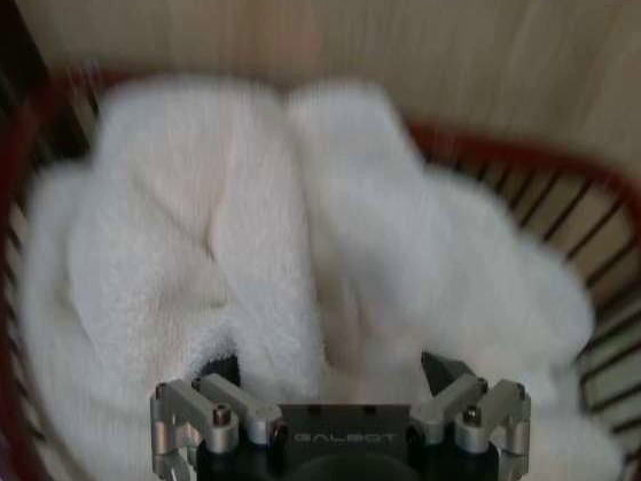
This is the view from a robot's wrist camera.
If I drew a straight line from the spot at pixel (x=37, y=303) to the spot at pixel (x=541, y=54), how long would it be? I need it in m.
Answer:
I get 0.345 metres.
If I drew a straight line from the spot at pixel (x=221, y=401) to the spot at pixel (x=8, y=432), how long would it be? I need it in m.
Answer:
I get 0.115 metres.
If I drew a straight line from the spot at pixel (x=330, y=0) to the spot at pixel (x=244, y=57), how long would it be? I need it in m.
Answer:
I get 0.070 metres.
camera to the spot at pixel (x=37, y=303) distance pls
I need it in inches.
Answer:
About 8.2 inches from the camera.
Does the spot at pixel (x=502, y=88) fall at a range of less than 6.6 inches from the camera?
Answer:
No.
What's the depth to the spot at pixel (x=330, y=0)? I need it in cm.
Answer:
Its depth is about 24.1 centimetres.
